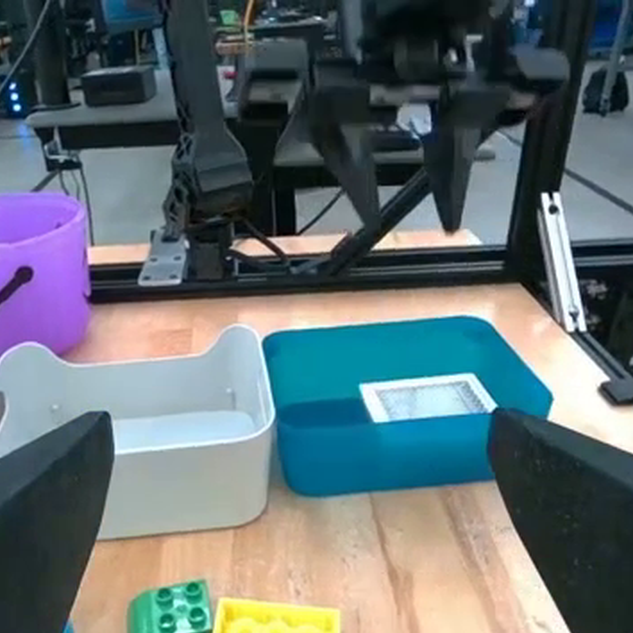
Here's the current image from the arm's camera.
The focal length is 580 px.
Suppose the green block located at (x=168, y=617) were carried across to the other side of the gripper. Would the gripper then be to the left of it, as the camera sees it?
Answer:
yes
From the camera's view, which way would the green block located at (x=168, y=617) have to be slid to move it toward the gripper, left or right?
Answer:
right
